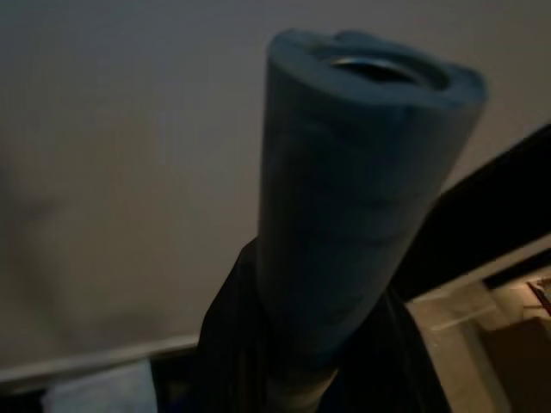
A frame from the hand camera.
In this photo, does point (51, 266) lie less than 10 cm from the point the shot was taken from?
no
